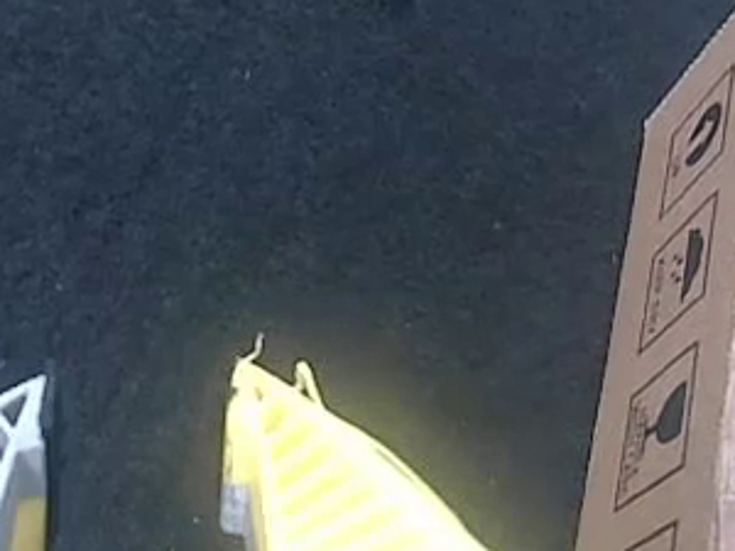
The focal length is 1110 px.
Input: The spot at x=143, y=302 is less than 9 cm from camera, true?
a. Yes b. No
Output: b
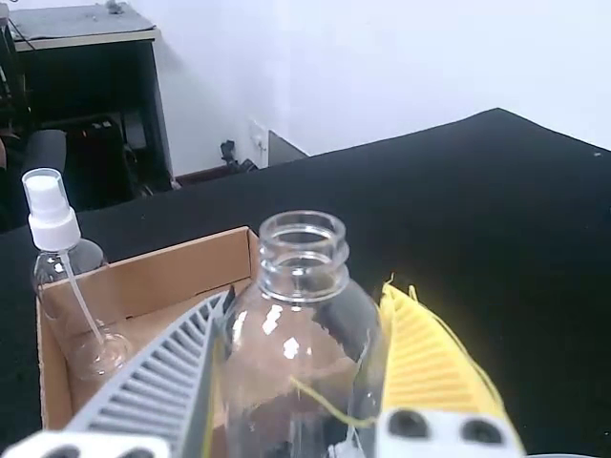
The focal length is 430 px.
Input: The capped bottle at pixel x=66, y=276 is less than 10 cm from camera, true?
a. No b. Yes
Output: a
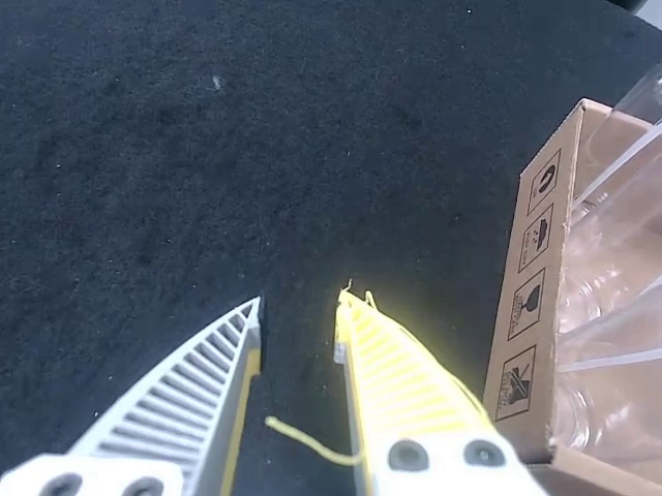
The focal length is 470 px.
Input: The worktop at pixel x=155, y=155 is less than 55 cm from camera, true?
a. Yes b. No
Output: a
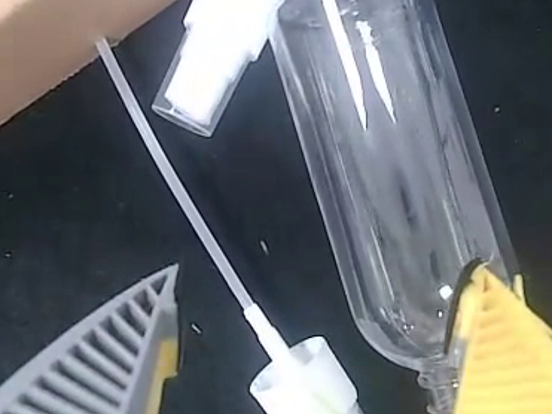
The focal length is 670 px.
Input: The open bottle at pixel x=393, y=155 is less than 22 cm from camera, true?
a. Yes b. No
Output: a
